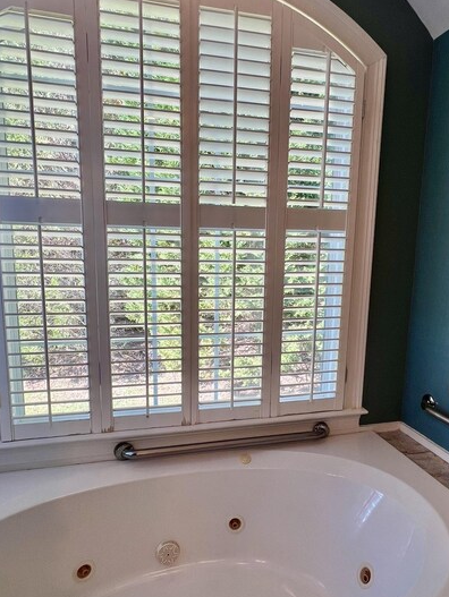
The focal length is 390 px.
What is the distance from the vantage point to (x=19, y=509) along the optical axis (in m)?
1.35

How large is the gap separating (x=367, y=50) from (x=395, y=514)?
1837 mm

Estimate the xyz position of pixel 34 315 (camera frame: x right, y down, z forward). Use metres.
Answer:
(-0.70, 0.07, 1.47)

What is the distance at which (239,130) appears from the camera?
1527 mm

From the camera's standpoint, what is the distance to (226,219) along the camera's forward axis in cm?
158

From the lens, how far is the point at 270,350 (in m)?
1.69

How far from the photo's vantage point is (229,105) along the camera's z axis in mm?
1504

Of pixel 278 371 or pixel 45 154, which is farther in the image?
pixel 278 371

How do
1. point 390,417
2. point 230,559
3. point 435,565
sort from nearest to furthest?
point 435,565
point 230,559
point 390,417

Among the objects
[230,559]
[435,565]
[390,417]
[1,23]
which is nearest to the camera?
[435,565]

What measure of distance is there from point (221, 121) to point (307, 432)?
53.9 inches

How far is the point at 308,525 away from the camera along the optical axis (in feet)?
5.27

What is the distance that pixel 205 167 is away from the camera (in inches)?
60.0

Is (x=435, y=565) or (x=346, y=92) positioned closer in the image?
(x=435, y=565)

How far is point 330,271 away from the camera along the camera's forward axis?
1.73m

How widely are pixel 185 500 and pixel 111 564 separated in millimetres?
360

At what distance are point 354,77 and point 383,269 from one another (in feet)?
2.74

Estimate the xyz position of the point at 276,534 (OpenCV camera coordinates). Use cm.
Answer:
(22, 100, 164)

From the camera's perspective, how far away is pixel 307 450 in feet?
5.63

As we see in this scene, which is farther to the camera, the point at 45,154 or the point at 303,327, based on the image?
the point at 303,327

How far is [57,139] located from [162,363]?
903 millimetres

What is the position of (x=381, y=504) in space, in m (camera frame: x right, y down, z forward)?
(0.60, 0.78, 1.45)

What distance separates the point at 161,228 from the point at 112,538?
3.99 feet
